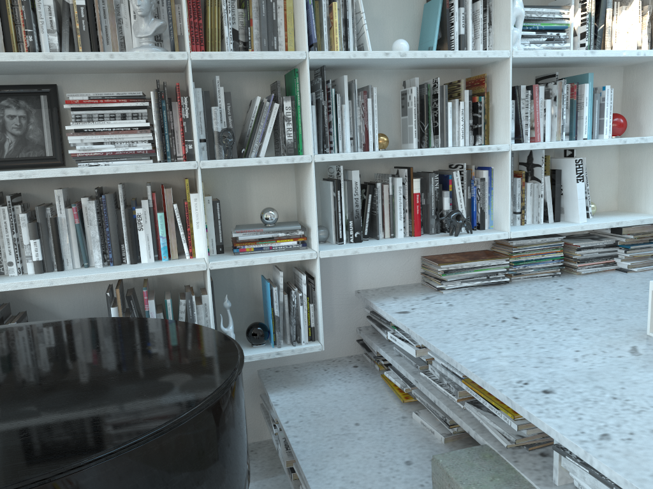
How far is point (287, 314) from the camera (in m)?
2.30
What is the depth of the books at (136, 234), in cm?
217.3
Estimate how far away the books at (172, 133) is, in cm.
216.0
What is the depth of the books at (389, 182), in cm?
243.7
